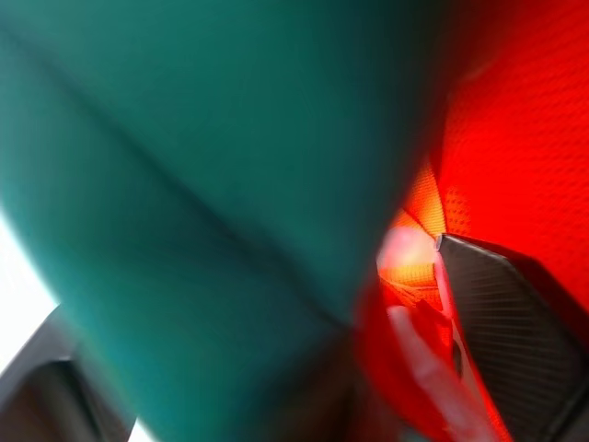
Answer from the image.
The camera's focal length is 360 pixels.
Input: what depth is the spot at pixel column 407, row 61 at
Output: about 0.058 meters
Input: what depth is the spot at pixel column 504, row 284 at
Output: about 0.070 meters
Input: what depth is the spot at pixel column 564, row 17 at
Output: about 0.067 meters
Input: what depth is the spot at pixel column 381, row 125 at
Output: about 0.060 meters
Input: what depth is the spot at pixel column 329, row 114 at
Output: about 0.051 meters
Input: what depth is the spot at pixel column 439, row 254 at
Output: about 0.102 meters
